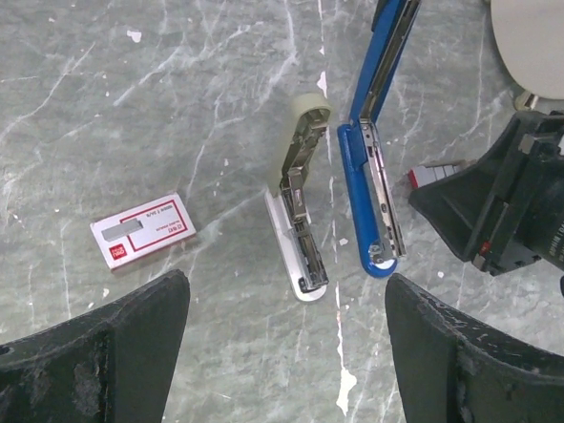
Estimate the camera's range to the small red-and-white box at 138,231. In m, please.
Roughly 0.311 metres.
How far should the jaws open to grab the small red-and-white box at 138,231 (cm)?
Roughly 3.6 centimetres.
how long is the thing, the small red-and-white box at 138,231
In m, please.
Roughly 0.068 metres.
